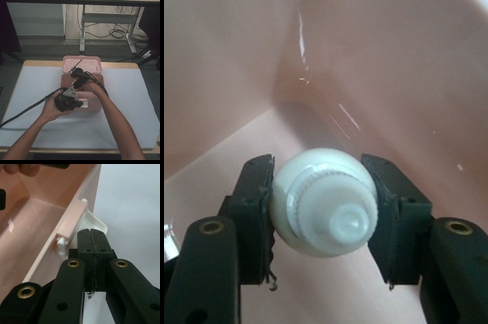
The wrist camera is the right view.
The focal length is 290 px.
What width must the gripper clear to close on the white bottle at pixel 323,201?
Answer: I'd put it at 1.1 inches.
